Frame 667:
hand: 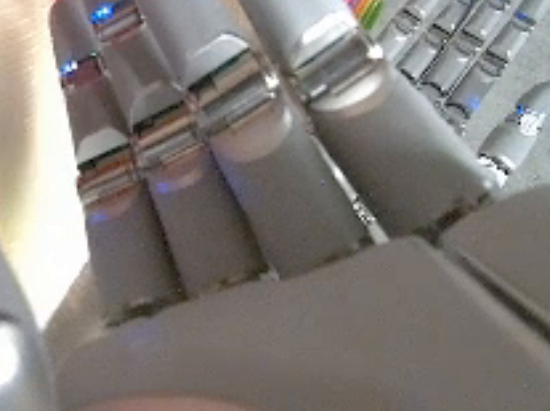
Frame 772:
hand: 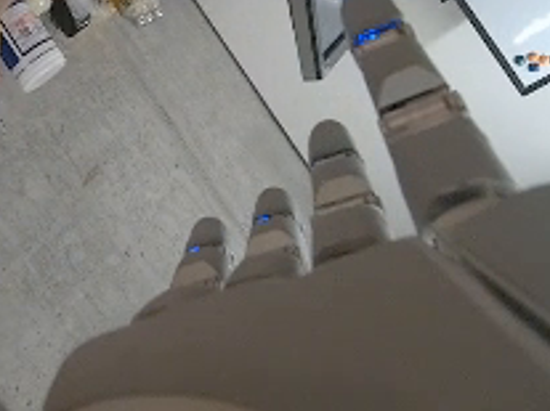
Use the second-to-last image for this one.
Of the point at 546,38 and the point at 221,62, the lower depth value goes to the point at 221,62.
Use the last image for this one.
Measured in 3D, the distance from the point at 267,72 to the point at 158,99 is 74 cm.
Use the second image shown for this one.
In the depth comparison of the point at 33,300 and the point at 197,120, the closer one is the point at 33,300.
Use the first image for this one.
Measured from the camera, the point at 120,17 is 12 cm away.
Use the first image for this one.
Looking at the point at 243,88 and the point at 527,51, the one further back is the point at 527,51.
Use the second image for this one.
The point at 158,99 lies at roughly 183 cm from the camera.
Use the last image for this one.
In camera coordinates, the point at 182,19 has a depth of 226 cm.
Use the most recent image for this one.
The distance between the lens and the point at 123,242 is 139 cm.
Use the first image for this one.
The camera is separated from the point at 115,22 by 13 cm.
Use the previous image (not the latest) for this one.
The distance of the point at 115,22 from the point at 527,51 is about 107 cm.
